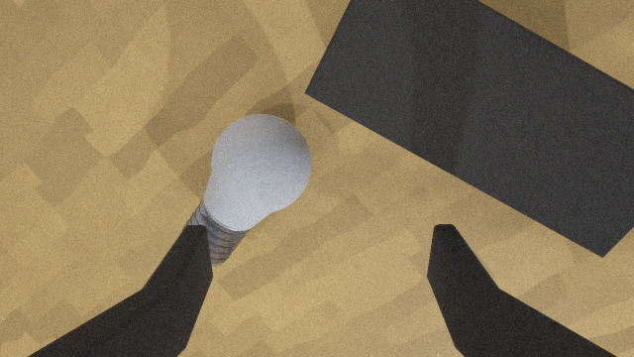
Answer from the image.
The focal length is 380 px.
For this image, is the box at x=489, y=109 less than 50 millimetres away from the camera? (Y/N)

N

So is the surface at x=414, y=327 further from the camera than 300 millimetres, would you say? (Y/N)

N

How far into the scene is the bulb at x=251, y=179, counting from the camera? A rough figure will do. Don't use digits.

one hundred forty-four millimetres

